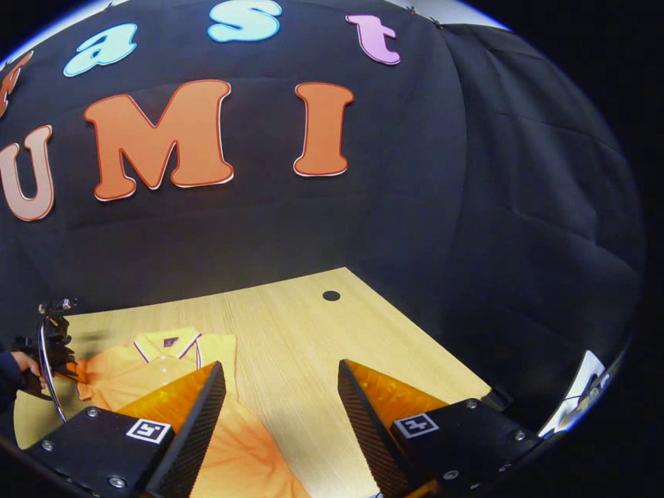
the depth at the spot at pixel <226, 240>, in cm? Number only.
63.6
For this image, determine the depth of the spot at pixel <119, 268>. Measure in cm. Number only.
50.1
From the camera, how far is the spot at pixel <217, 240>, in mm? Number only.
622
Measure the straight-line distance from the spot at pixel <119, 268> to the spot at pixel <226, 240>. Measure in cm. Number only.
33.2
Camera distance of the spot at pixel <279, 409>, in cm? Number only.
35.7
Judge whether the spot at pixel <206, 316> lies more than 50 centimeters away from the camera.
yes
